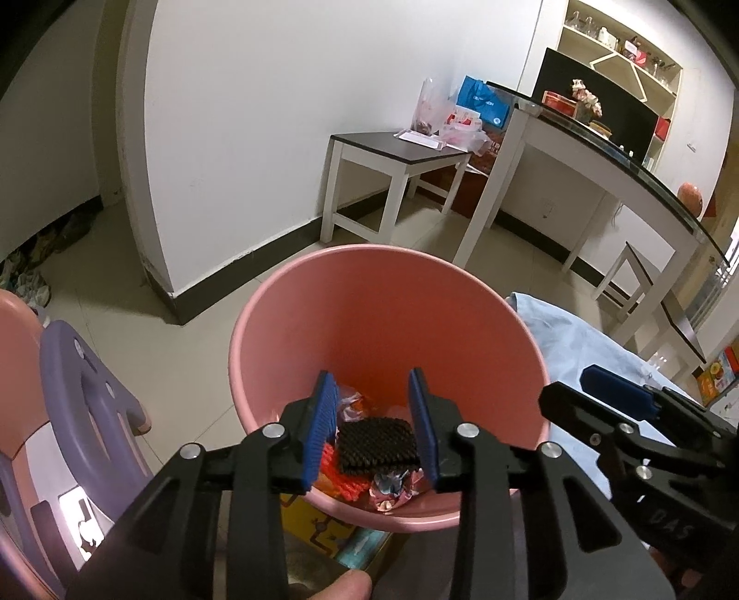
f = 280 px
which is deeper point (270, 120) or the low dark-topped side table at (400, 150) The low dark-topped side table at (400, 150) is deeper.
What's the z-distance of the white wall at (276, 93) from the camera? I'd estimate 56.1 centimetres.
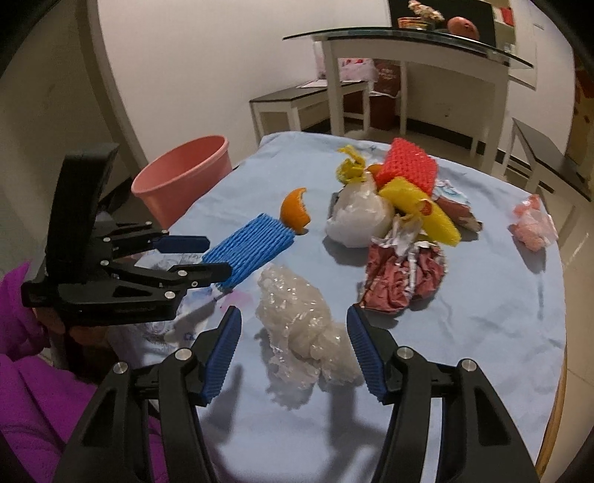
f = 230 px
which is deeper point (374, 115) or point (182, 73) Point (374, 115) is deeper.
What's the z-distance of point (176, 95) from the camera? I'd estimate 73.9 centimetres.
